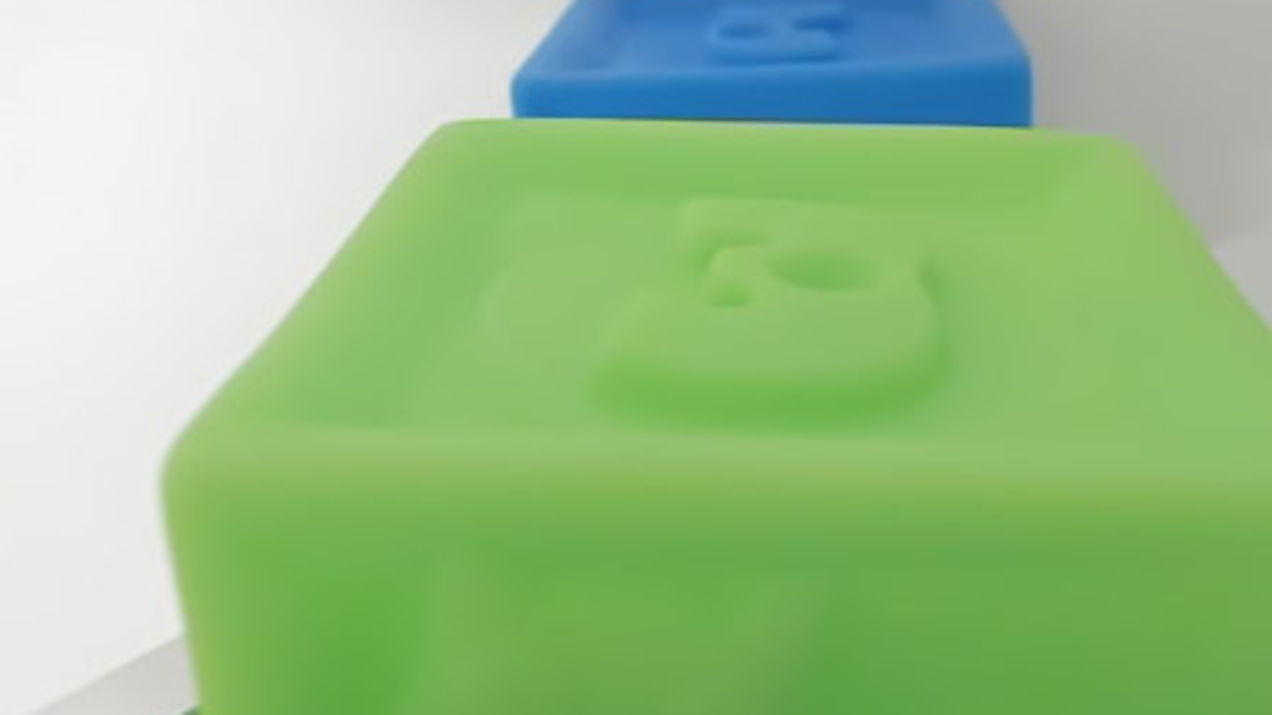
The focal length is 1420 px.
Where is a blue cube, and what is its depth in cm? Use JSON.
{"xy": [913, 49], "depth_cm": 15.1}
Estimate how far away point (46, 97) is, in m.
0.196
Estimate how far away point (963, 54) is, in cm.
14.6
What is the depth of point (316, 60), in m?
0.194
